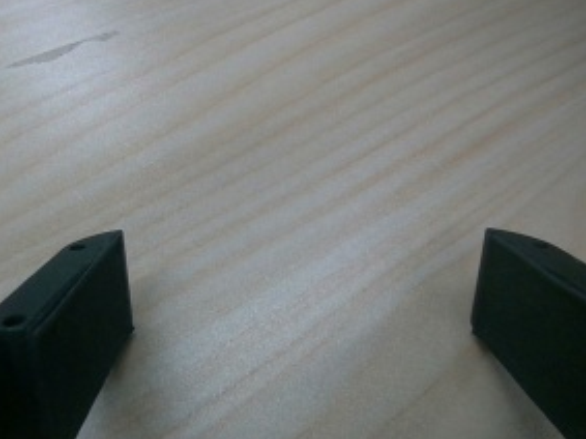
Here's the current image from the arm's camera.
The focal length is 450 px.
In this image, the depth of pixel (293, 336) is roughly 4.6 in.
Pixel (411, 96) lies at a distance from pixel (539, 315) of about 4.0 in.
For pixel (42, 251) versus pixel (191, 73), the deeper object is pixel (191, 73).
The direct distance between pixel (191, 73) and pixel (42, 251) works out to 3.1 in.
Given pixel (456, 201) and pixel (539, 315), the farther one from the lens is pixel (456, 201).
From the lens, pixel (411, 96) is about 6.4 in away.
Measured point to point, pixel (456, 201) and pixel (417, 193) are 0.5 in apart.
